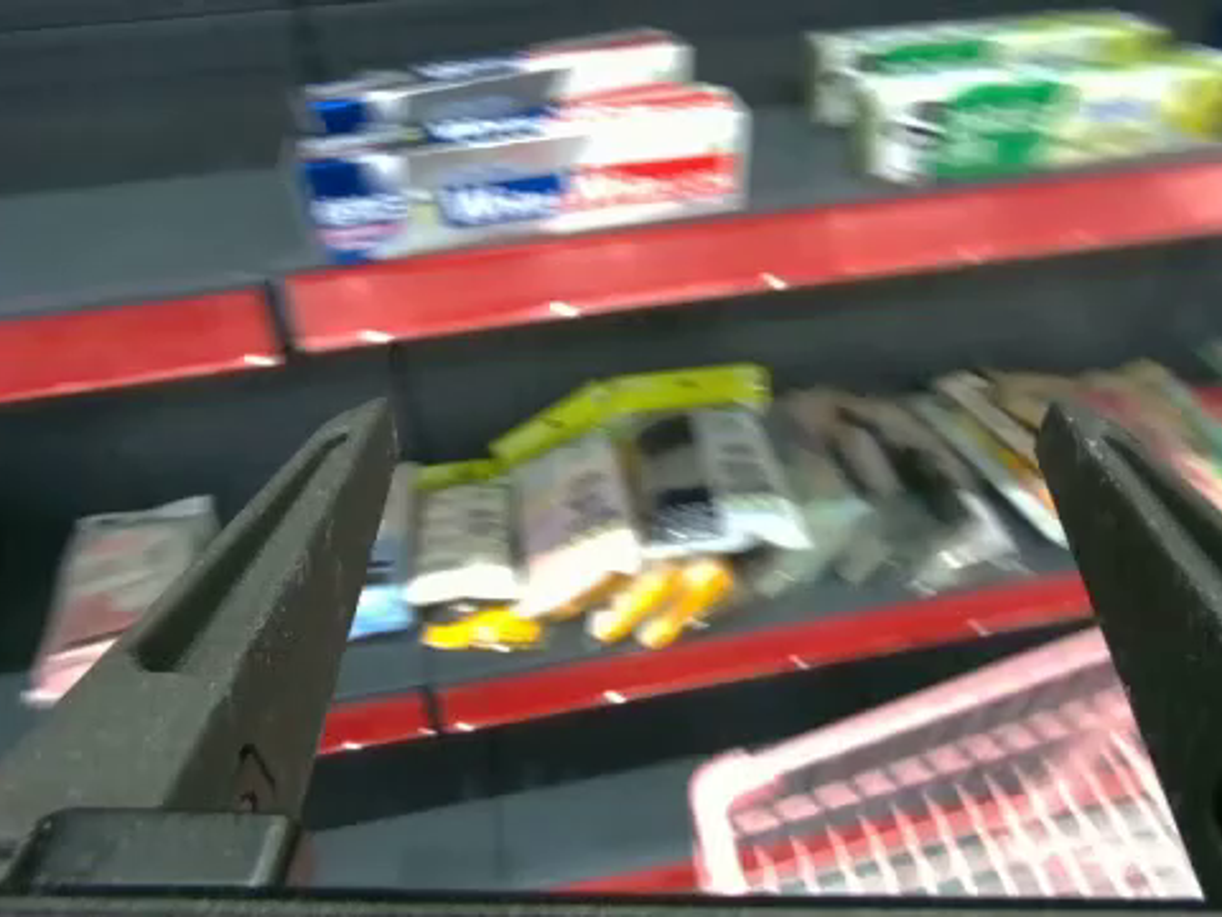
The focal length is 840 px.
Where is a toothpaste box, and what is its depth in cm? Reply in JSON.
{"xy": [632, 156], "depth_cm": 47.4}
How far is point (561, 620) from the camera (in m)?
0.80
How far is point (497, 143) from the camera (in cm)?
45.2
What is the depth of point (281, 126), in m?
0.71
